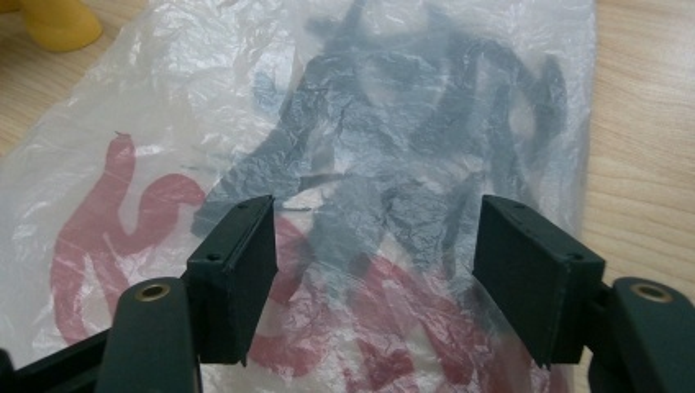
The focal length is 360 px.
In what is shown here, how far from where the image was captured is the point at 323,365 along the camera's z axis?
10.0 cm

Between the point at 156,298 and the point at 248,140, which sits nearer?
the point at 156,298

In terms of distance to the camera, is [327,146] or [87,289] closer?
[87,289]

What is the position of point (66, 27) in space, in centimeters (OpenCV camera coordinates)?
(-16.2, -9.8, 20.5)

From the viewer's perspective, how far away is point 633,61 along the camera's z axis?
182mm

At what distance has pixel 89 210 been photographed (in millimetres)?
124

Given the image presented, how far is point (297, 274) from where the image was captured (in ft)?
0.37

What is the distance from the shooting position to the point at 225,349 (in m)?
0.07

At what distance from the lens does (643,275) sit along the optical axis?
117mm

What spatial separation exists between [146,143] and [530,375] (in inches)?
5.85

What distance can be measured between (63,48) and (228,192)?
168mm

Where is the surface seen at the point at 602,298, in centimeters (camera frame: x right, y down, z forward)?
(4.7, 1.9, 6.5)

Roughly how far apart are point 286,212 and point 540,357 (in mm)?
85

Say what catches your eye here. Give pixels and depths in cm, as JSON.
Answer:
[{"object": "bag", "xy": [369, 123], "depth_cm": 14.1}, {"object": "bin", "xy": [58, 22], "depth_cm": 20.4}]

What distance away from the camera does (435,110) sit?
14.6 centimetres

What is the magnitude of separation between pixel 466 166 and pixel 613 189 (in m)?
0.06

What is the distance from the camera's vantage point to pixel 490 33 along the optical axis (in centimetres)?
17.1

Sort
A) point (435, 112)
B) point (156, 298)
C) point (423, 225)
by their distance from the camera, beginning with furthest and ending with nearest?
point (435, 112)
point (423, 225)
point (156, 298)
